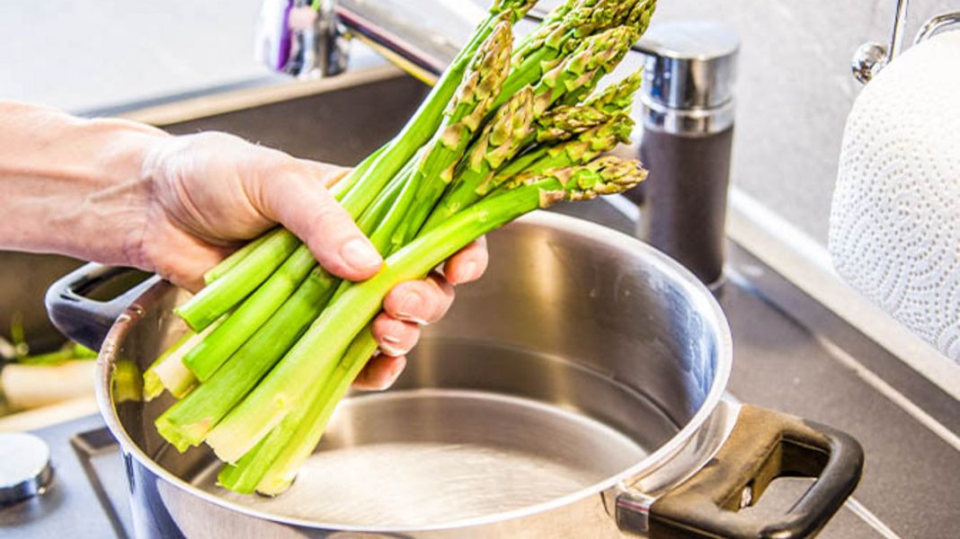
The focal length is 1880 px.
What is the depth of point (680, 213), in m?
0.87
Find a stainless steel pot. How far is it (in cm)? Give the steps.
Location: (502, 414)
Edge pixels: (104, 414), (848, 437)
Apparent size = sqrt((848 - 104)**2 + (437 - 414)**2) = 744 px
True size ~ 31.0 cm
Distance = focal length * true size / apparent size = 1880 * 31.0 / 744 = 78.3 cm
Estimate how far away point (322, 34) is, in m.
0.94
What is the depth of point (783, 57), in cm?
91.5
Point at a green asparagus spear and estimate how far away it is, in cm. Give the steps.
Location: (376, 287)
Edge pixels: (207, 437), (613, 157)
Apparent size = sqrt((613 - 207)**2 + (437 - 157)**2) = 493 px
True size ~ 18.5 cm
Distance = focal length * true size / apparent size = 1880 * 18.5 / 493 = 70.5 cm
